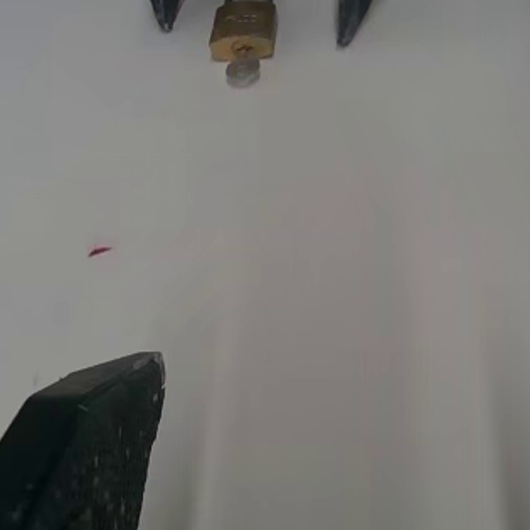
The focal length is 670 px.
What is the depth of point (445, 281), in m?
0.189
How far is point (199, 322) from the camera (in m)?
0.188
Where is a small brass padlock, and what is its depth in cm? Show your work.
Position in the image: (246, 22)
Opposite edges: (212, 27), (275, 41)
Span in the image = √((275 − 212)² + (41 − 27)²) = 65 px
Actual span ≈ 2.4 cm
Depth = focal length × actual span / span in the image = 670 × 2.4 / 65 = 24.7 cm
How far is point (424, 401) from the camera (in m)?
0.170
